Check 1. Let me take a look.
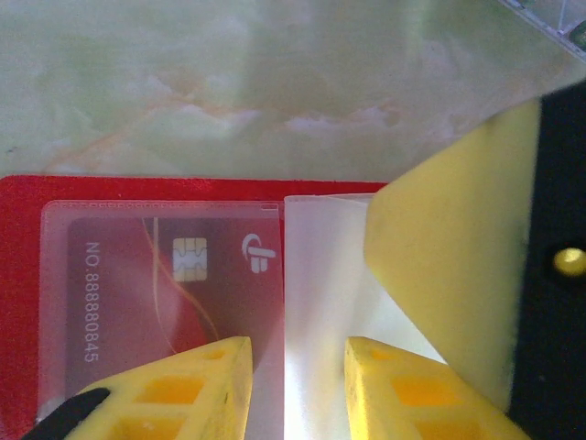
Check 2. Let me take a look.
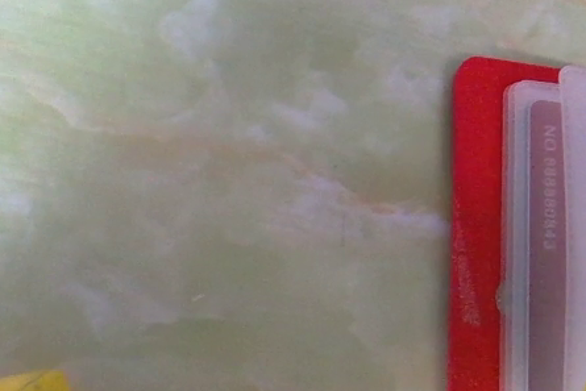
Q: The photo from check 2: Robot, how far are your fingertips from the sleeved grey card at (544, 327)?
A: About 0.053 m.
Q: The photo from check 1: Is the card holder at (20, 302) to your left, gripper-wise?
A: yes
